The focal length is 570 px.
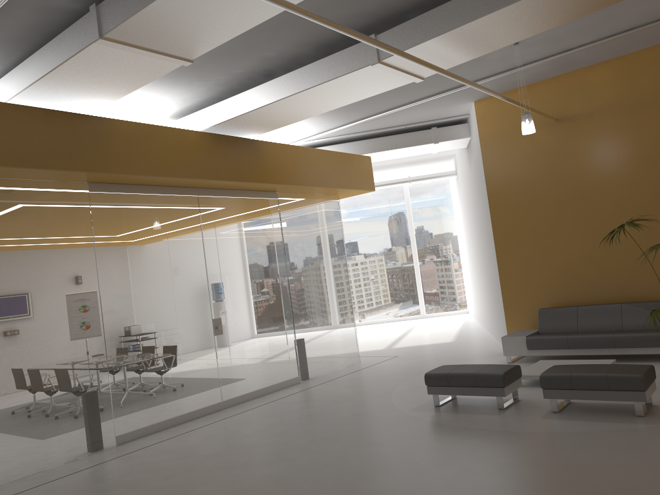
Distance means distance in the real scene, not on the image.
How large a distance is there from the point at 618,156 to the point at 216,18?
21.9 ft

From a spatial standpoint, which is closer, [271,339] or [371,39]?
[371,39]

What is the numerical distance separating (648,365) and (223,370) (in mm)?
5521

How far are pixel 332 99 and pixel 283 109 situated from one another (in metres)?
0.69

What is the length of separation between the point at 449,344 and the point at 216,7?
8.82 m

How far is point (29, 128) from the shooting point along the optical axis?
6.19m

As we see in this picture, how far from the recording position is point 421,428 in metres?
6.08

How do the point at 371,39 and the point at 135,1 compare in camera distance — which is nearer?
the point at 135,1

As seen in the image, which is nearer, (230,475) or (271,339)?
(230,475)

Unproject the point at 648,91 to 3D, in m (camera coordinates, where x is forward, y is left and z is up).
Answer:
(8.56, -4.76, 2.33)

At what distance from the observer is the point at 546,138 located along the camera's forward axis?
9509 millimetres

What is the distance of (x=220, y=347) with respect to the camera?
8460 millimetres

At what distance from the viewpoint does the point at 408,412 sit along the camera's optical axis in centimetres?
682

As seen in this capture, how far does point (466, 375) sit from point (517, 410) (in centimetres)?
67

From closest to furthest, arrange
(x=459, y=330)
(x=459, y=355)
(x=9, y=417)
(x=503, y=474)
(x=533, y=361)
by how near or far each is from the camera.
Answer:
(x=503, y=474) → (x=9, y=417) → (x=533, y=361) → (x=459, y=355) → (x=459, y=330)

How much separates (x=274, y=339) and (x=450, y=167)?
9847 mm

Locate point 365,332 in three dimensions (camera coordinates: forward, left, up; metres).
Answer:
(16.24, -1.00, -2.43)

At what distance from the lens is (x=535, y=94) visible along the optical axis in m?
9.60

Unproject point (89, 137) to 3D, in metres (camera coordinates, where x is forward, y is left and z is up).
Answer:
(6.73, 2.83, 1.29)

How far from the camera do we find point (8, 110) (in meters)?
6.05

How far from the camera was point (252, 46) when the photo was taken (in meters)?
6.68

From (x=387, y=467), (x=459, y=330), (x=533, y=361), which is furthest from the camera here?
(x=459, y=330)

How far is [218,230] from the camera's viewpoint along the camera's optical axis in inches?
344
